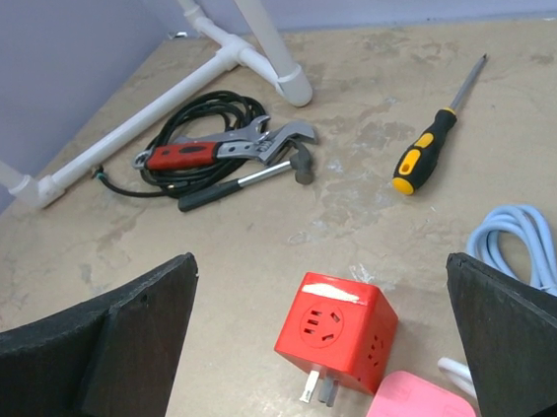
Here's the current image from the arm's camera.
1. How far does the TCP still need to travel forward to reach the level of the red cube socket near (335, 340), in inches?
That'd be 1.3 in.
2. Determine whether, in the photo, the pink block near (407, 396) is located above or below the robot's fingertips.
In the photo, the pink block near (407, 396) is below the robot's fingertips.
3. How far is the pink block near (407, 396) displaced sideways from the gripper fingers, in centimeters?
About 5.4 cm right, I think.
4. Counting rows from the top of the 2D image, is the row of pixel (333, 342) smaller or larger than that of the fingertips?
The row number is larger for pixel (333, 342).
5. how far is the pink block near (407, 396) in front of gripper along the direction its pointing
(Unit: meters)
0.007 m more.
